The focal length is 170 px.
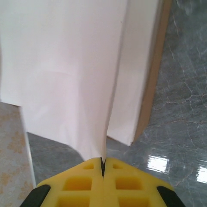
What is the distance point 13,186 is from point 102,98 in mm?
390

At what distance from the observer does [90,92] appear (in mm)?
167

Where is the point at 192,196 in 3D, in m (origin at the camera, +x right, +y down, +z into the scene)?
(0.108, 0.114, 0.206)

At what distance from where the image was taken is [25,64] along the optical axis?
0.656ft

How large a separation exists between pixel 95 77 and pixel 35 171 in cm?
29.2

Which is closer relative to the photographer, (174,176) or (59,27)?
(59,27)

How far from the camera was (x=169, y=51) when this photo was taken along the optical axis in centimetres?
17.9

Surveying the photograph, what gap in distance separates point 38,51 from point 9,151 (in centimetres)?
30.6

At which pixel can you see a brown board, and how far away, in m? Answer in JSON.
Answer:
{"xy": [156, 73], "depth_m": 0.182}

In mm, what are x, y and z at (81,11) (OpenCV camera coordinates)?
(-20, -84, 153)

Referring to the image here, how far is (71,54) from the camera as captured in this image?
0.168 meters

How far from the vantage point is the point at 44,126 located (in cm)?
20.7

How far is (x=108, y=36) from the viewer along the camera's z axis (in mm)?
146

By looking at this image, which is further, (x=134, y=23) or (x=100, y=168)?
(x=134, y=23)

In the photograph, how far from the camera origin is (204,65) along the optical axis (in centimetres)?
16.7

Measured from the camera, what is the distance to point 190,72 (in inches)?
6.89

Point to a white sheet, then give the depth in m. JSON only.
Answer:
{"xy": [64, 77], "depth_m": 0.178}

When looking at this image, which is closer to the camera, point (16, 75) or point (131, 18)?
point (131, 18)

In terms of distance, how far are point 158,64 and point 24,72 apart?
0.155m
